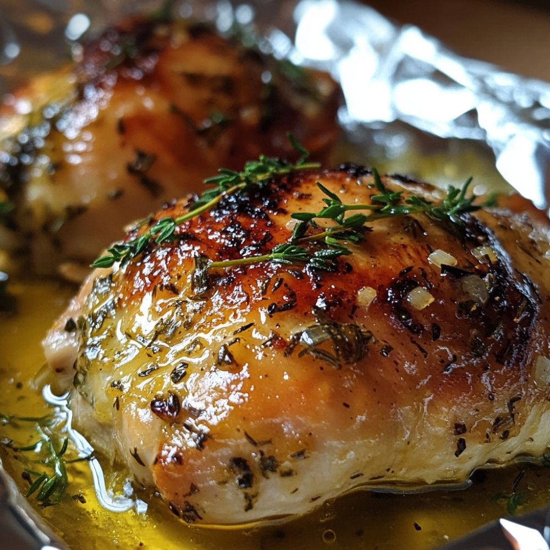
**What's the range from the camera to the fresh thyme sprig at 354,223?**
Around 21 cm

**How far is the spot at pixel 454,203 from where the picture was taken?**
Around 22 cm

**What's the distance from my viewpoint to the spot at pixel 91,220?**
Around 28 cm

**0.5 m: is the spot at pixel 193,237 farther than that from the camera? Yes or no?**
No

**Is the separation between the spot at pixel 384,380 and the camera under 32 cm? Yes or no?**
Yes

